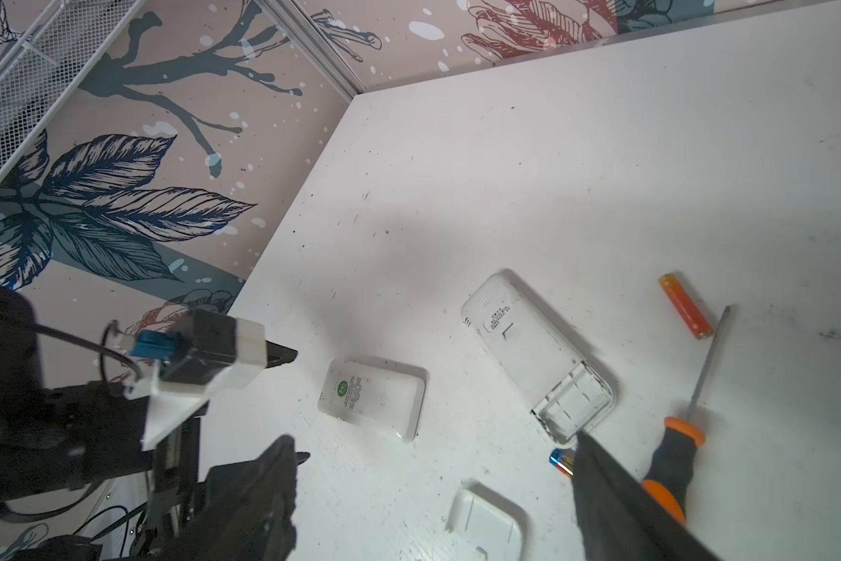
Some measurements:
Prompt: With the origin at the blue-and-gold battery at 561,460 and x increasing to the right in the image, is the orange battery at 698,326's x coordinate negative or positive?
A: negative
B: positive
Response: B: positive

Prompt: Suppose the image were accidentally flipped horizontally. Would the blue-and-gold battery at 561,460 then show up to the left or right of the orange battery at 698,326?
A: right
B: left
Response: A: right

